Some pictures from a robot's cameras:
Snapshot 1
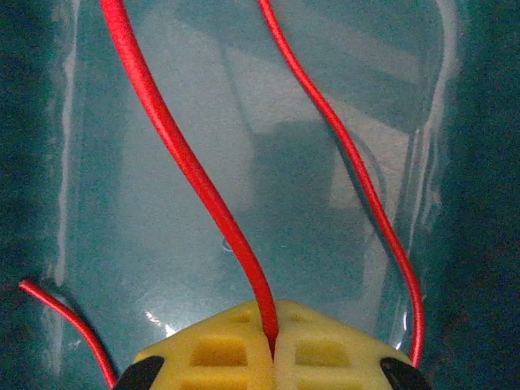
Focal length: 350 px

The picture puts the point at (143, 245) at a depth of 0.128 m.
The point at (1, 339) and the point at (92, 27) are 0.111 m apart.
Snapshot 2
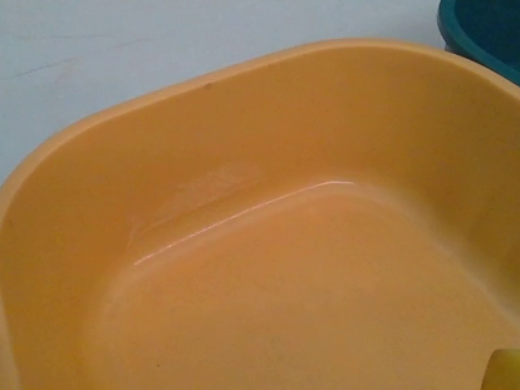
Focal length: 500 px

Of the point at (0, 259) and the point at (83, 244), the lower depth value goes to the point at (0, 259).
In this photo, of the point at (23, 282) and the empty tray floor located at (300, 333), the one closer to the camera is the point at (23, 282).
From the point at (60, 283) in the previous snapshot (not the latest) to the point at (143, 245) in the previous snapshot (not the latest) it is 0.036 m.
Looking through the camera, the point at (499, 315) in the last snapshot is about 0.174 m away.
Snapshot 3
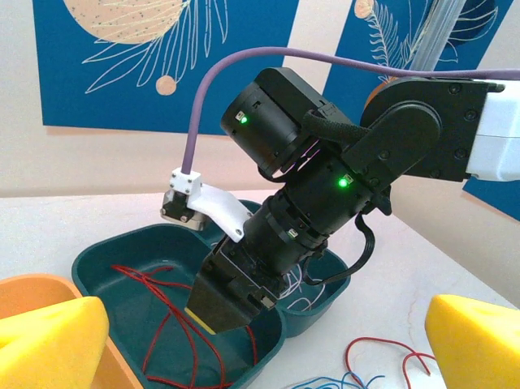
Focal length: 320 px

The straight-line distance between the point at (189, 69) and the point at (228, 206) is 0.390 m.
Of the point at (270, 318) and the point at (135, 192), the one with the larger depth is the point at (135, 192).
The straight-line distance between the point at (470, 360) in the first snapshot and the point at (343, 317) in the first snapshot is 0.042 m.
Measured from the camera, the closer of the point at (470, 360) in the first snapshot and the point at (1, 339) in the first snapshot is the point at (470, 360) in the first snapshot.
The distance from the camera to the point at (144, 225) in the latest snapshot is 0.554 m.
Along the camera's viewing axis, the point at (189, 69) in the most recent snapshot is 0.570 m out.
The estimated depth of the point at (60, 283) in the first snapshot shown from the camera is 0.132 m.
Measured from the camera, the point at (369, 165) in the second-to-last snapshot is 0.206 m away.
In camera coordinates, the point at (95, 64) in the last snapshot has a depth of 0.500 m.
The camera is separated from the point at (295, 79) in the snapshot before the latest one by 0.175 m.
